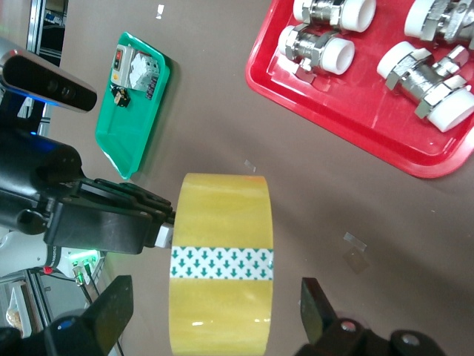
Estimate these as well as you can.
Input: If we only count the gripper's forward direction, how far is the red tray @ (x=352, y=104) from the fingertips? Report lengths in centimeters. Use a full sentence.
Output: For the fingertips to be even with the red tray @ (x=352, y=104), the arm must advance 23 cm.
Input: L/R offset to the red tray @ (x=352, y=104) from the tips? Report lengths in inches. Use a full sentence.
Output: Laterally, the red tray @ (x=352, y=104) lies away from the gripper tips by 6 in to the right.
